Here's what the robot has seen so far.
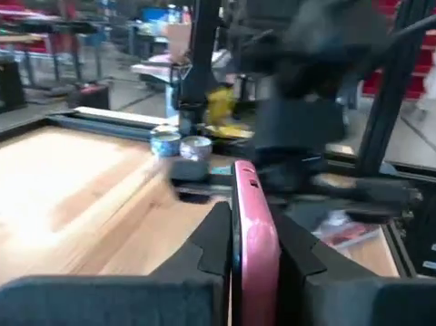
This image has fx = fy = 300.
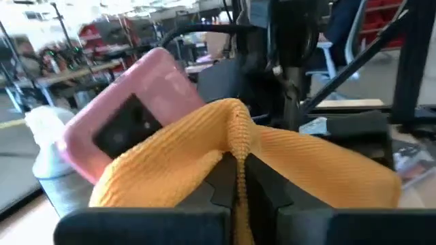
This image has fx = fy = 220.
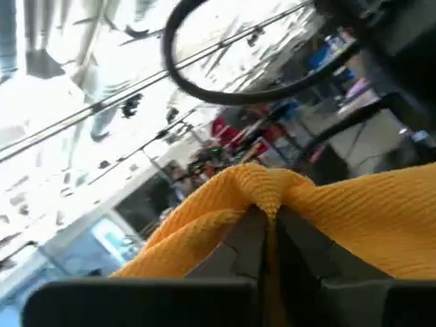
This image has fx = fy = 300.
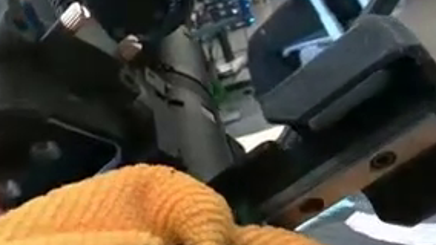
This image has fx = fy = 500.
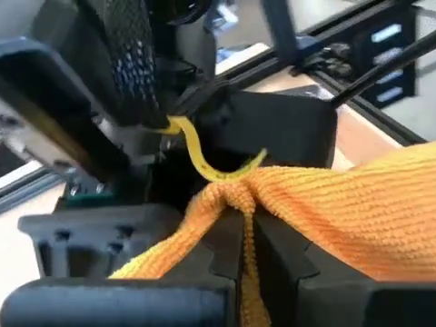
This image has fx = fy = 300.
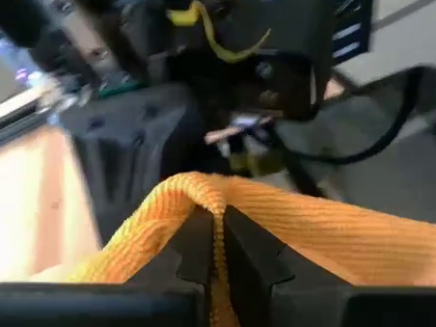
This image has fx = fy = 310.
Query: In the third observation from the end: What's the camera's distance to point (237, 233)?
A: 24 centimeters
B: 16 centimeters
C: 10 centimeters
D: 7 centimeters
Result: C
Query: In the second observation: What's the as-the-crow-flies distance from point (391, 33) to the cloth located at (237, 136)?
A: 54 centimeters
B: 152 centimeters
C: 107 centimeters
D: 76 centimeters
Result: A
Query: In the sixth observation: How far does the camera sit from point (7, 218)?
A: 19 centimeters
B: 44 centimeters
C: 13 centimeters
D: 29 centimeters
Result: B
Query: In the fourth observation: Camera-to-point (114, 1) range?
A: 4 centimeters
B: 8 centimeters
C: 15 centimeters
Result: C
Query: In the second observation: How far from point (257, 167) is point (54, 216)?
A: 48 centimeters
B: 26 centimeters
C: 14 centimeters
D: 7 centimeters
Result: A
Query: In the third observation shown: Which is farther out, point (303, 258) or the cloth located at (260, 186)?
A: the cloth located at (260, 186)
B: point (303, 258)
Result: A
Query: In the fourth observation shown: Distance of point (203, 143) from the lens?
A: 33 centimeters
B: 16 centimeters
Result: B
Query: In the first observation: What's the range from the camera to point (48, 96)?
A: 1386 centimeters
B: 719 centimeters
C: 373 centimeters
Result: C
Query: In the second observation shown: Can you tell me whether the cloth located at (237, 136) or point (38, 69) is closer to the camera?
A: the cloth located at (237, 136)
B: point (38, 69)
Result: A
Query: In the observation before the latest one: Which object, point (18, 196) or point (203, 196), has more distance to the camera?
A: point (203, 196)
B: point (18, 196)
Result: B
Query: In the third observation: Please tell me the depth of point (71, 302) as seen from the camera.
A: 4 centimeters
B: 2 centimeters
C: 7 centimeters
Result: A
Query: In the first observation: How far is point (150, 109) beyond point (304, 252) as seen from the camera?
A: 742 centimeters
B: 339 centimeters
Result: B
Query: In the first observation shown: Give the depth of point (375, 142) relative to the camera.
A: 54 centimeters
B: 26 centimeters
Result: A
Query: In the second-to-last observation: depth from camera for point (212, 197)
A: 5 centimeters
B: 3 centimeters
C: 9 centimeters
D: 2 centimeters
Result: C
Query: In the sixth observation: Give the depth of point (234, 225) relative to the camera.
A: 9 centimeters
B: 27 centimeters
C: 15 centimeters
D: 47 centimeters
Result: A
